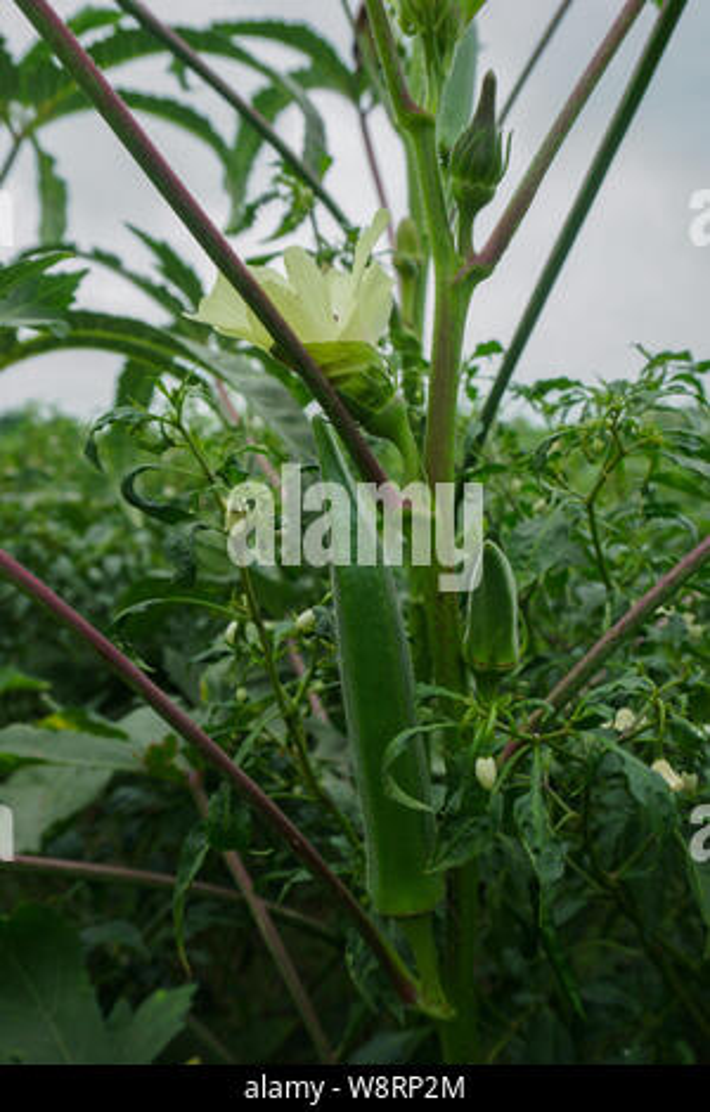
greater camera distance (the okra flower at (320, 315), the plant stem at (268, 933))	The plant stem
greater camera distance (the green flower bud at (479, 157), the point at (57, 807))	The point at (57, 807)
greater camera distance (the green okra pod at (382, 718), the point at (36, 72))	The point at (36, 72)
the leaf at (185, 881) z-depth	50 centimeters
straight-line distance the plant stem at (268, 933) to the okra flower at (320, 315)	28 centimeters
